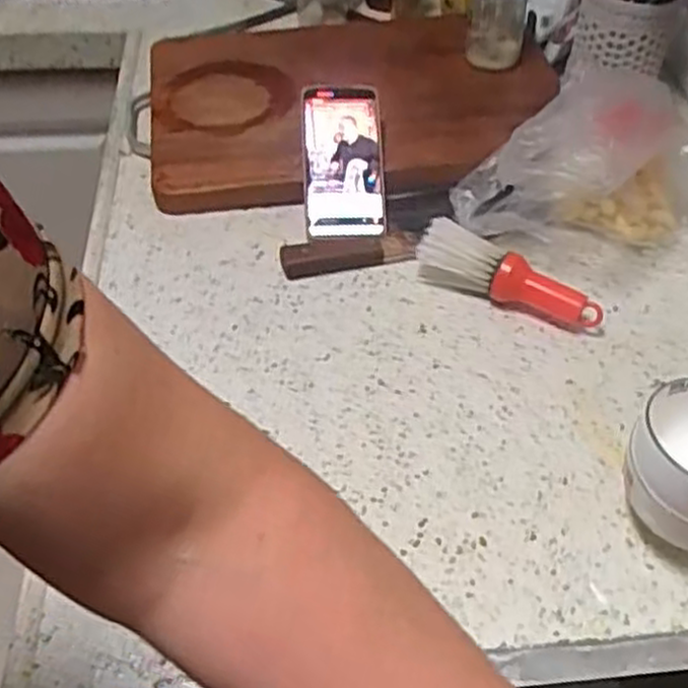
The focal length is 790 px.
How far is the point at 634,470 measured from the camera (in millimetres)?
497

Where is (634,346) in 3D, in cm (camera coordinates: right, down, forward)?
(24.2, 0.2, 65.1)

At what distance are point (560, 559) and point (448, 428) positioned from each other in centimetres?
12.9

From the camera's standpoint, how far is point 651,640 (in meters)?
0.48

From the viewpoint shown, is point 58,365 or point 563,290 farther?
point 563,290

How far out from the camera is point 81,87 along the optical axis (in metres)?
1.06

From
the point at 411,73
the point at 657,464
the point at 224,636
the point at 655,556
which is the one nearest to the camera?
the point at 224,636

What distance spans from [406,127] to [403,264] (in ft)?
0.57

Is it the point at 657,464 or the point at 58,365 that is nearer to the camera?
the point at 58,365

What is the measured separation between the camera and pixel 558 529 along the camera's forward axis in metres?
0.54

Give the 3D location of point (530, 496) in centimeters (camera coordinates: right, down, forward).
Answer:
(13.3, 10.9, 55.8)

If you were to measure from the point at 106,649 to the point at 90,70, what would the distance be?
2.630 ft

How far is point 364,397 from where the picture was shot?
621 mm

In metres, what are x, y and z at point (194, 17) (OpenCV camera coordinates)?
(-0.196, -0.430, 1.087)

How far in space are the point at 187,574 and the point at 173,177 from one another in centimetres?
57.8

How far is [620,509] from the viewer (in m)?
0.54

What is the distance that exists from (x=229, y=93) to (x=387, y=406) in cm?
43.0

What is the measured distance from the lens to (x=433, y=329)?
66.2 centimetres

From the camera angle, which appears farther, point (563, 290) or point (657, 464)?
point (563, 290)

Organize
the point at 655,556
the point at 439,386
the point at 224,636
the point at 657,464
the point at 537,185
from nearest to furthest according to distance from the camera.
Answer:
the point at 224,636
the point at 657,464
the point at 655,556
the point at 439,386
the point at 537,185

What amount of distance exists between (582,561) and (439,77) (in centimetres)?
57.3

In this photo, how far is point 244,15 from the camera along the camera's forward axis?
1.09 m

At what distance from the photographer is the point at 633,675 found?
18.55 inches
